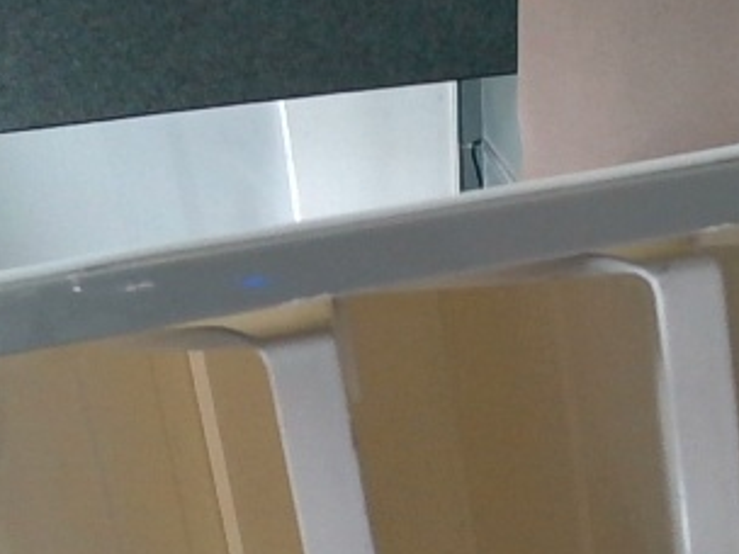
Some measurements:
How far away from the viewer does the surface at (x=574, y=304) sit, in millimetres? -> Roughly 209 millimetres.
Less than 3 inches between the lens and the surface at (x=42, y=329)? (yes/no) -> No.
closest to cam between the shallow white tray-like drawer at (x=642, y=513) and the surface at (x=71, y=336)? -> The surface at (x=71, y=336).
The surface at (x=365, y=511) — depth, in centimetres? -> Roughly 15.9 centimetres.
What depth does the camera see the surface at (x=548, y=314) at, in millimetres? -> Roughly 226 millimetres.
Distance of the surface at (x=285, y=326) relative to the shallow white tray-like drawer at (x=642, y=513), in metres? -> Roughly 0.094 metres.
